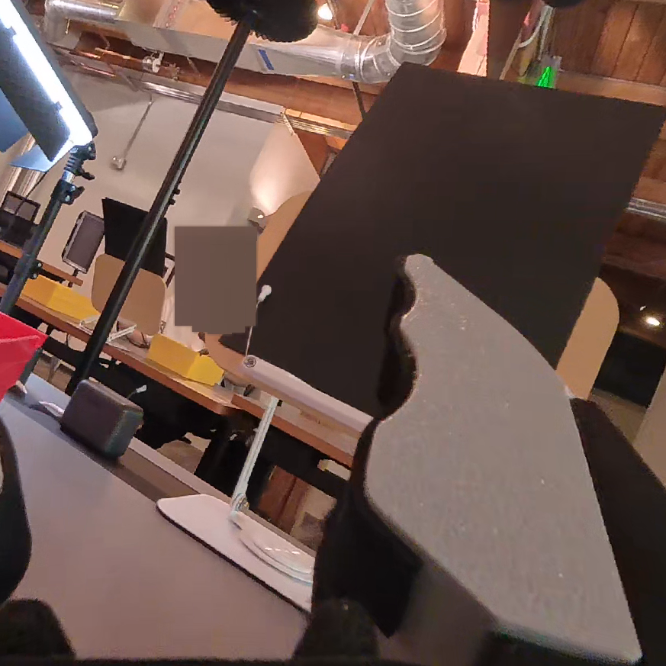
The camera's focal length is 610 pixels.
please estimate depth for pixel [631, 592]
Options: 121 millimetres | 75 millimetres
75 millimetres
the depth at pixel [27, 406]?
Options: 1285 millimetres | 2536 millimetres | 5005 millimetres | 651 millimetres
651 millimetres
Camera-to-pixel [636, 87] range?
Options: 966 millimetres | 9007 millimetres | 4279 millimetres | 2033 millimetres
4279 millimetres
Can you tell if pixel [516, 464] is closer to the camera than pixel [172, 17]?
Options: Yes | No
Yes
I'd like the distance from the camera to pixel [137, 313].
Options: 2121 millimetres | 3204 millimetres
2121 millimetres
distance camera pixel [215, 567]
Options: 928 millimetres | 272 millimetres | 502 millimetres | 147 millimetres
502 millimetres
